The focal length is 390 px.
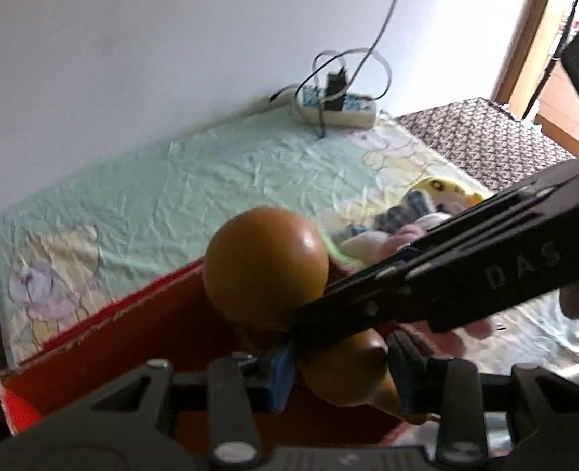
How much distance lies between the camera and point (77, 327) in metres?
0.25

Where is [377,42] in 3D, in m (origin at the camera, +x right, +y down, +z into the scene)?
(0.193, -0.455, 0.817)

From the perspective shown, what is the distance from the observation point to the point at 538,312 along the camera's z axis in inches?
17.35

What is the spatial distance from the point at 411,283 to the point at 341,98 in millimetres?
640

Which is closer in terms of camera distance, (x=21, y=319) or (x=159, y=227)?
(x=21, y=319)

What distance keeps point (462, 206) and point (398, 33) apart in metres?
0.60

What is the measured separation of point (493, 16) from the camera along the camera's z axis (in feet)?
3.41

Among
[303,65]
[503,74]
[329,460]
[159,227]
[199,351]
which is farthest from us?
[503,74]

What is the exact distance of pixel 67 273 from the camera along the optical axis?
43.4cm

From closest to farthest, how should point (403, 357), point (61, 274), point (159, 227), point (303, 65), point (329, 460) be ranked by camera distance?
1. point (329, 460)
2. point (403, 357)
3. point (61, 274)
4. point (159, 227)
5. point (303, 65)

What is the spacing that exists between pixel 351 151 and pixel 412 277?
0.59 m

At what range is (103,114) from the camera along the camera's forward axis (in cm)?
54.2

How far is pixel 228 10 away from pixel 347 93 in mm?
303

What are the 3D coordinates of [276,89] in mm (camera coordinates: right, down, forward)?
(-32, -293, 744)

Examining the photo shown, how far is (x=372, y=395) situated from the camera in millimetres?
140

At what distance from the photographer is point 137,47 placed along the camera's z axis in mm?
510

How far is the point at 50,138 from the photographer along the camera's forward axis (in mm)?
498

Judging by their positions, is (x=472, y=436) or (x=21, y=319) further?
(x=21, y=319)

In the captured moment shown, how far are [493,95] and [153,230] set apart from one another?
143.6 cm

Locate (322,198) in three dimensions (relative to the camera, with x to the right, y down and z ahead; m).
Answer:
(0.048, -0.055, 0.574)

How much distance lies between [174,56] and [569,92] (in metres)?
2.08

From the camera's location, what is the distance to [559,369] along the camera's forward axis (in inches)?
14.70

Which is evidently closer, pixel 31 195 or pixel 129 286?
pixel 129 286
